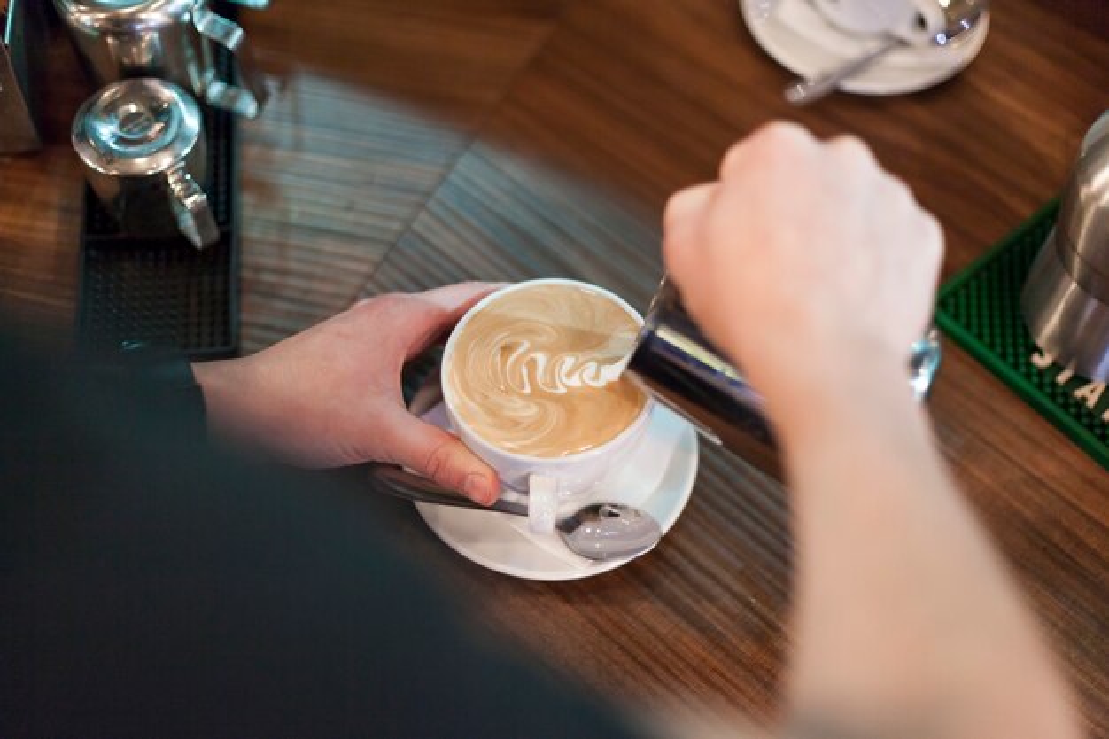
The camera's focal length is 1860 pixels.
Operator: what's the real distance the teaspoon on saucer at <574, 528> to the white saucer at <546, 553>
A rough figure will do.
Robot: 18 millimetres
Operator: How far apart, point to point, are the white ceramic cup at <544, 470> and the point at <167, 107>?
a) 540 millimetres
b) 288 millimetres
Robot: b
Operator: How far from the camera would you say the teaspoon on saucer at <574, 528> is?
a) 1664 millimetres
b) 853 millimetres
c) 6323 millimetres
d) 3243 millimetres
Robot: b
Operator: Can you estimate how far the point at <1065, 548> is from the point at <431, 403>?
a) 162 millimetres
b) 306 millimetres
Robot: b
Operator: Which is at less depth: the white ceramic cup at <544, 470> or the point at <716, 231>?
a) the point at <716, 231>
b) the white ceramic cup at <544, 470>
Robot: a
Operator: How far from the camera would you say the point at <431, 403> is?
a) 451 millimetres
b) 890 millimetres
c) 3470 millimetres
d) 1757 millimetres
Robot: b
